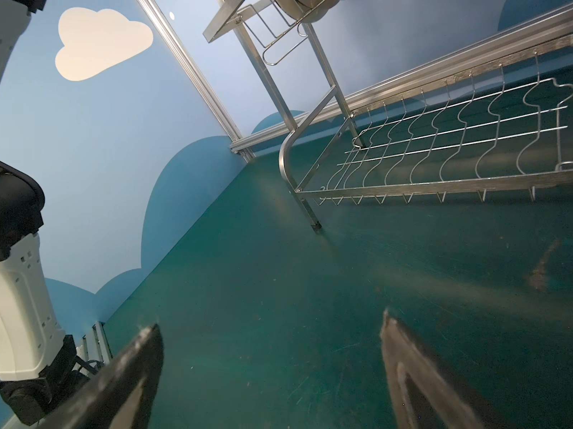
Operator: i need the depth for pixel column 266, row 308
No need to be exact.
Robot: 38 centimeters
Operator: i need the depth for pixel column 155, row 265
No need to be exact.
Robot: 77 centimeters
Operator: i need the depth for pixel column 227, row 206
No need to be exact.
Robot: 77 centimeters
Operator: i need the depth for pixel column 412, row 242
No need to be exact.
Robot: 33 centimeters
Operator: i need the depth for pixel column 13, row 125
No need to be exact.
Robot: 53 centimeters
